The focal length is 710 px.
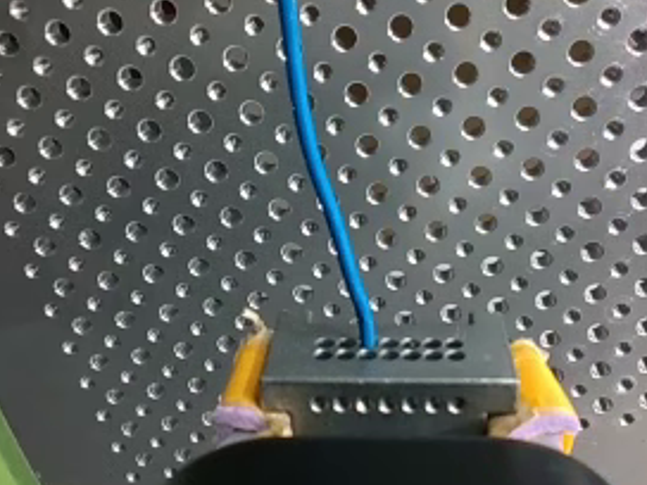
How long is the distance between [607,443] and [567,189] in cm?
13.3

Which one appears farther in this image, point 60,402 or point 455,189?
point 60,402

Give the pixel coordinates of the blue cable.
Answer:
(315, 165)

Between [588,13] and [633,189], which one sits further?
[633,189]

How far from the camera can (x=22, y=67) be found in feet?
0.89

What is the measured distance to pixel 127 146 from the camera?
0.926ft

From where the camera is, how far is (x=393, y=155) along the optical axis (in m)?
0.27

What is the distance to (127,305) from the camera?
12.49 inches

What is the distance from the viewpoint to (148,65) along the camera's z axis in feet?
0.87

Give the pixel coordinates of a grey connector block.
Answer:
[386, 362]

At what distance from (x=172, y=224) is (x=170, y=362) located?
7.1 centimetres

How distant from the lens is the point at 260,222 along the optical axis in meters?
0.29

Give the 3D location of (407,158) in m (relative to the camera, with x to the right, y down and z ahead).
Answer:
(0.032, -0.032, 0.271)

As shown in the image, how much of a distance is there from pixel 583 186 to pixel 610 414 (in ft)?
0.38

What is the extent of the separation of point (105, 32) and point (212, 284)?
0.11 meters

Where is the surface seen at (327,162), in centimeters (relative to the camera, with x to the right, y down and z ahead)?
(0.1, -3.1, 27.6)

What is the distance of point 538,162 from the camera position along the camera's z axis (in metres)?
0.27

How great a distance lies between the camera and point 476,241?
28.5 cm
